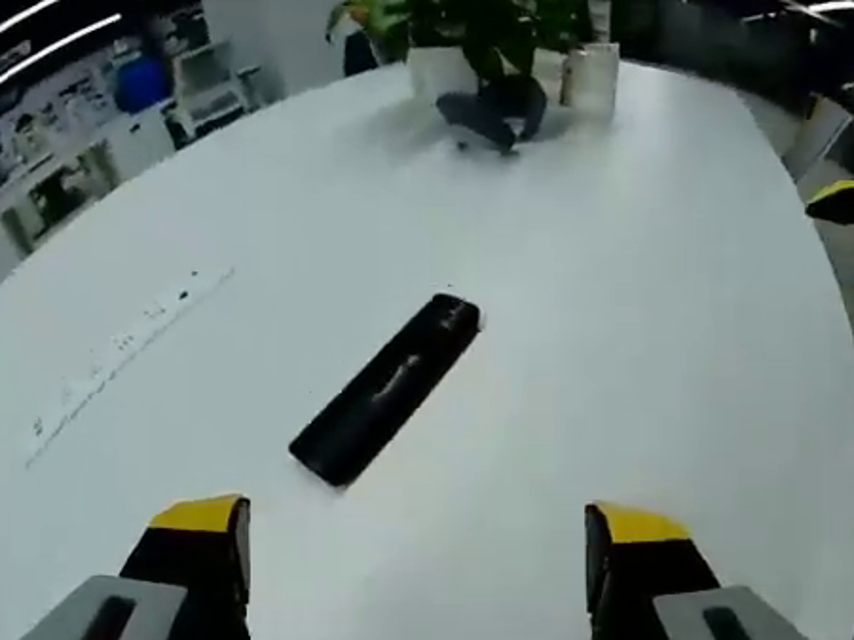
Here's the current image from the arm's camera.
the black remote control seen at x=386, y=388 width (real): 4cm
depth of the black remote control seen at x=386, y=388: 23cm
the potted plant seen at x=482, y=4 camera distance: 42cm
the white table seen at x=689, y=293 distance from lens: 28cm
